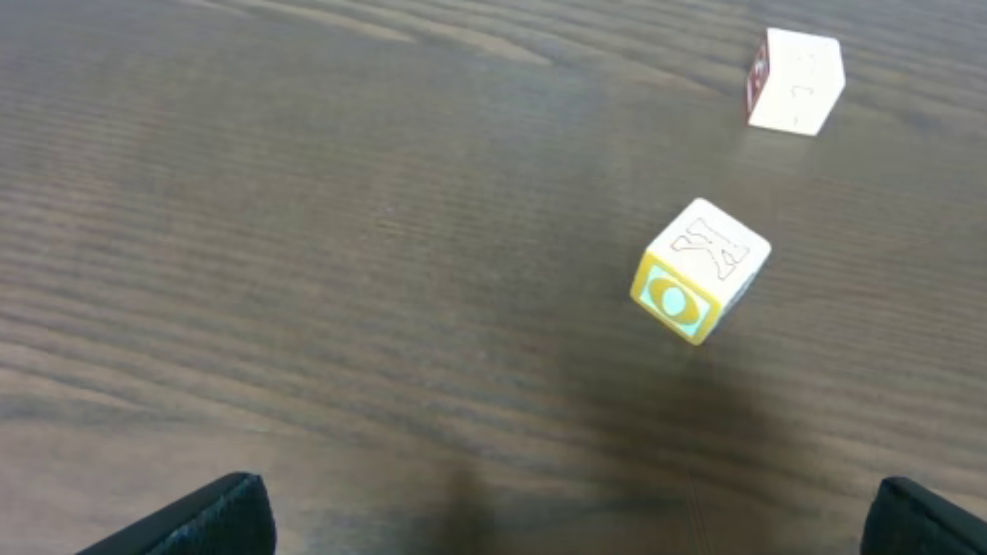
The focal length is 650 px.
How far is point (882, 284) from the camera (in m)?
0.241
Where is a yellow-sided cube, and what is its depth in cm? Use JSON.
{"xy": [700, 270], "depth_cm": 20.0}
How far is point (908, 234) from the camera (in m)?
0.255
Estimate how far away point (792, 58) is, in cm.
26.1
